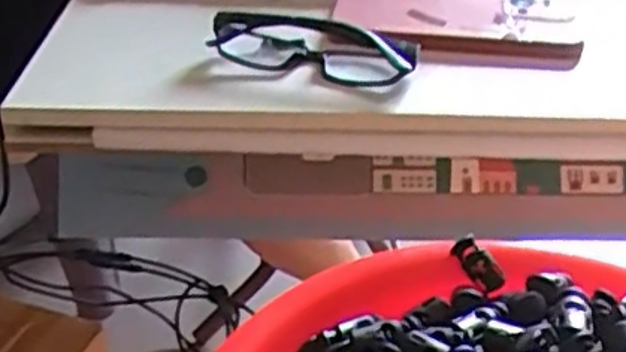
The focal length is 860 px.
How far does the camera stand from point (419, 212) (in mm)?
636

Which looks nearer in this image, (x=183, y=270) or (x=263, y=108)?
(x=263, y=108)

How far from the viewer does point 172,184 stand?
2.082 ft

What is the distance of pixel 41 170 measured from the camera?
0.976 metres

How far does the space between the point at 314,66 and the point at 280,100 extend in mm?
44

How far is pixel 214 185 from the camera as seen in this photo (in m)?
0.624

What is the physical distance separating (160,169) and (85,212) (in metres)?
0.068

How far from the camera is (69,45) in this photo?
0.678 m

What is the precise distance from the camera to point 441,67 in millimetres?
545

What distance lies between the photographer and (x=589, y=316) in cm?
32.6

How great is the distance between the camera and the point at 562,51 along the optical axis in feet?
1.839

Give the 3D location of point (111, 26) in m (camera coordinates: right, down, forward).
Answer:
(-0.156, -0.116, 0.662)

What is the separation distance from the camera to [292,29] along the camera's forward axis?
57.2 cm

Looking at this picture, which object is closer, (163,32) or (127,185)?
(127,185)

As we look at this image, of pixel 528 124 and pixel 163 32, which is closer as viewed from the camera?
pixel 528 124

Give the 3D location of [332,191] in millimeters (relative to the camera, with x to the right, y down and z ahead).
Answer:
(14, 11, 623)

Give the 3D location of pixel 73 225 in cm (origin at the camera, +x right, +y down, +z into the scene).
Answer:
(-17.6, 3.7, 62.9)

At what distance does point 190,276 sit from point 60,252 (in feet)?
0.492

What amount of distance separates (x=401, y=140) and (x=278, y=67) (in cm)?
9.8

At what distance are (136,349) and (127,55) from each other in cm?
46.1

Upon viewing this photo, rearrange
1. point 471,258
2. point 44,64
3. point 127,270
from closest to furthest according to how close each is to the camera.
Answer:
point 471,258 < point 44,64 < point 127,270

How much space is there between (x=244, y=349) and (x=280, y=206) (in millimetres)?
279

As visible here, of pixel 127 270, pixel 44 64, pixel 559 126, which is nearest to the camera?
pixel 559 126
